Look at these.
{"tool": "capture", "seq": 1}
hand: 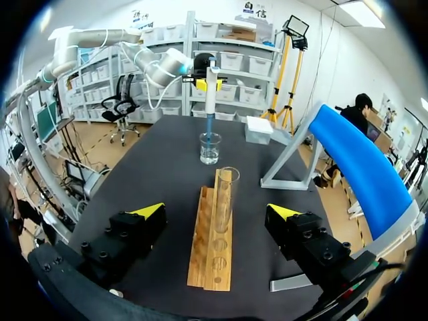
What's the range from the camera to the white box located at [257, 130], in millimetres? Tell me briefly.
537mm or so.
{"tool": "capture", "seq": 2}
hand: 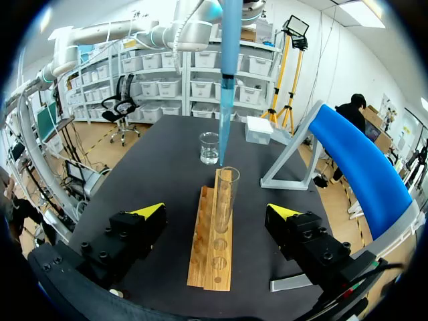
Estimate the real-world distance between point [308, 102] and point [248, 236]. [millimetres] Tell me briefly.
Looks like 2537mm.
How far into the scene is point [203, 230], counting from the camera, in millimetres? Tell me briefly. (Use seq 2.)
Approximately 263mm.
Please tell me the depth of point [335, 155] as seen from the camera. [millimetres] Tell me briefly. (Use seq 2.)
Maybe 169mm.
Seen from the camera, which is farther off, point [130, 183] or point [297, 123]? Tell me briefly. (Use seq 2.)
Point [297, 123], I'd say.
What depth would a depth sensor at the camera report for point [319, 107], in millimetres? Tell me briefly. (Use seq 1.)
Depth: 226mm.
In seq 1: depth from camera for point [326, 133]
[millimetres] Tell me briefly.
Roughly 201mm from the viewpoint.
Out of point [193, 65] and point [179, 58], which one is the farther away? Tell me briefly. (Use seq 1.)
Point [179, 58], by depth.
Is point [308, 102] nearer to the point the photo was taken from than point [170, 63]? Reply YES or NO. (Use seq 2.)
NO
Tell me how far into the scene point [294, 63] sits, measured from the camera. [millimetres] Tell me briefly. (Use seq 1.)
About 1618mm from the camera.
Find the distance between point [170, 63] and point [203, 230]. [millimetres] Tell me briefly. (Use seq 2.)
Roughly 1953mm.
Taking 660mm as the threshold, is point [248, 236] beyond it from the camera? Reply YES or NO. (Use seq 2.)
NO
